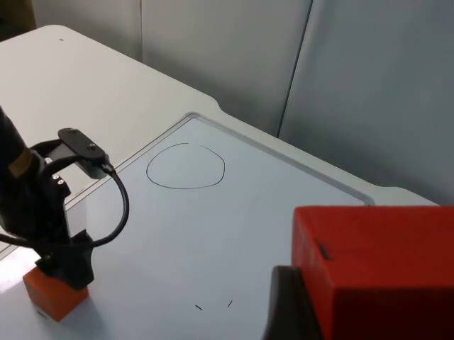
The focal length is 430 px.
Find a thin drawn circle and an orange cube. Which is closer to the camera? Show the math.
Thin drawn circle: pixel (185, 166), depth ≈ 74.8 cm
Orange cube: pixel (53, 296), depth ≈ 49.1 cm
Compare the depths: 49.1 < 74.8
Closer: orange cube
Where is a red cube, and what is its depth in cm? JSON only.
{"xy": [383, 262], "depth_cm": 8.7}
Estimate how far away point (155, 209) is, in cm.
66.9
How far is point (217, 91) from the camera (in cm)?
98.2
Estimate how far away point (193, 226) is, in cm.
65.3
